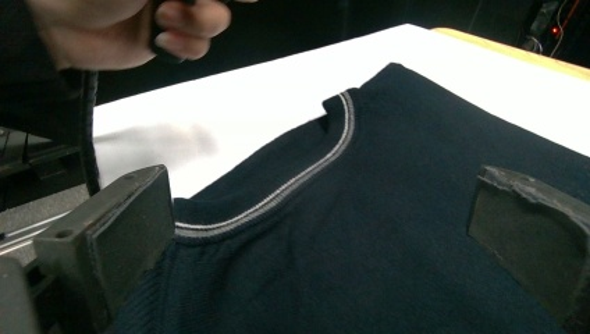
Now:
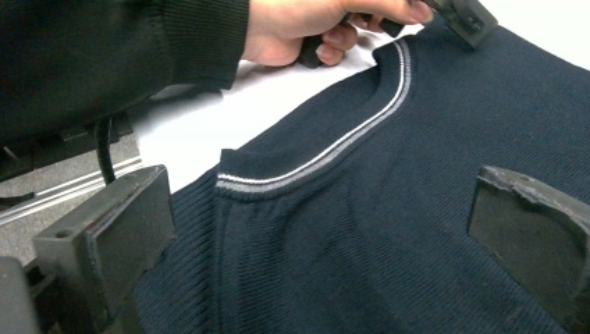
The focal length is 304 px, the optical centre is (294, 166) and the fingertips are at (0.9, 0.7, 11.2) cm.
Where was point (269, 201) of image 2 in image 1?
[214, 245]
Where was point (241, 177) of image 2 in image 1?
[189, 223]
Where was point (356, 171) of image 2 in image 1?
[297, 214]
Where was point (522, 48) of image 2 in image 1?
[450, 98]
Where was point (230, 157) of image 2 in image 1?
[181, 206]
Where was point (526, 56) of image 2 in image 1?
[453, 106]
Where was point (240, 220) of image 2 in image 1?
[185, 263]
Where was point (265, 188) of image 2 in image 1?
[211, 233]
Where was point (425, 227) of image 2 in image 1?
[353, 264]
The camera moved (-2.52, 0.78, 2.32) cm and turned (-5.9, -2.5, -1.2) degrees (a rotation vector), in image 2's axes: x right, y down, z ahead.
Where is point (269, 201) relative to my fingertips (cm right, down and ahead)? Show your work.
In image 1: (214, 245)
Lens distortion: small
With the camera's turn undone = (214, 245) rotated by (5.9, 2.5, 1.2) degrees = (228, 210)
Disparity in x = 228 − 269 = -41 px
Pixels from centre = 228 − 294 = -66 px
Depth = (focal length × move right − pixels from centre × move ahead) ÷ disparity = (304 × (-2.52) − (-66) × 2.32) ÷ (-41) = (-766.08 − (-153.12)) ÷ (-41) = -612.96 ÷ (-41) = 15.0 cm
Right of the camera = (x − centre x) × depth ÷ focal length = (269 − 294) × 15.0 ÷ 304 = -1.2 cm
Down from the camera = (y − centre y) × depth ÷ focal length = (201 − 166) × 15.0 ÷ 304 = 1.7 cm
Offset = (right, down, depth) − fingertips = (-1.2, 1.7, 15.0) − (0.9, 0.7, 11.2) = (-2.1, 1.0, 3.8) cm
Between the fingers? no
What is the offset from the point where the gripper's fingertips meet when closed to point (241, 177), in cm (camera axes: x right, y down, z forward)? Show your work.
In image 1: (189, 223)
Lens distortion: small
With the camera's turn undone = (189, 223) rotated by (5.9, 2.5, 1.2) degrees = (204, 189)
Disparity in x = 204 − 241 = -37 px
Pixels from centre = 204 − 294 = -90 px
Depth = (focal length × move right − pixels from centre × move ahead) ÷ disparity = (304 × (-2.52) − (-90) × 2.32) ÷ (-37) = (-766.08 − (-208.8)) ÷ (-37) = -557.28 ÷ (-37) = 15.1 cm
Right of the camera = (x − centre x) × depth ÷ focal length = (241 − 294) × 15.1 ÷ 304 = -2.6 cm
Down from the camera = (y − centre y) × depth ÷ focal length = (177 − 166) × 15.1 ÷ 304 = 0.5 cm
Offset = (right, down, depth) − fingertips = (-2.6, 0.5, 15.1) − (0.9, 0.7, 11.2) = (-3.5, -0.2, 3.9) cm
Between the fingers? no
